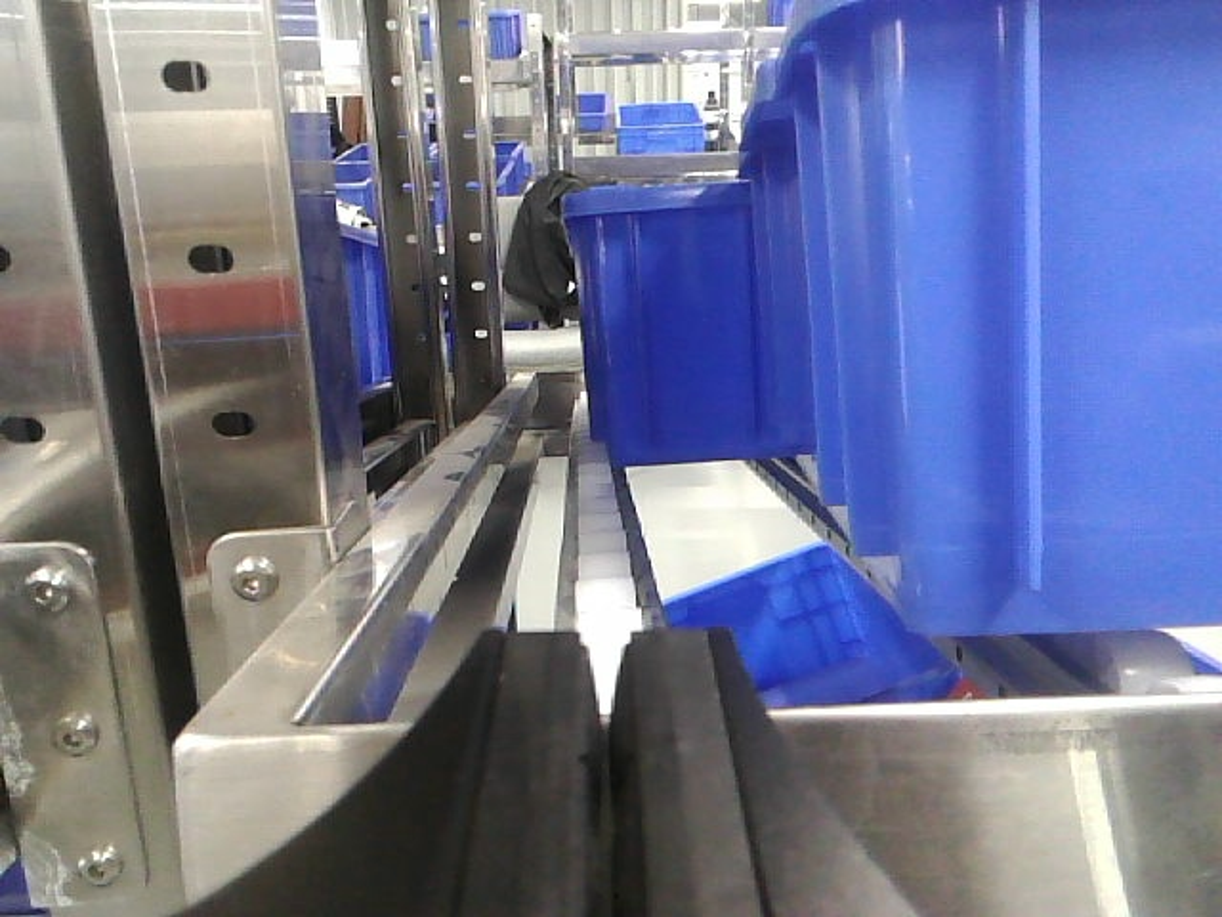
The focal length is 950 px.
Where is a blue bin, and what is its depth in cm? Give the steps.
Location: (697, 373)
Endpoints: (677, 185), (705, 459)
Span in the image = sqrt((705 - 677)^2 + (459 - 185)^2) = 275 px
Real span: about 17.1 cm
Distance = focal length * real span / span in the image = 950 * 17.1 / 275 = 59.1 cm
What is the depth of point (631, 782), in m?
0.082
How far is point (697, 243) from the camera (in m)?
0.570
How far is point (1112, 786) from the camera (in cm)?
21.5
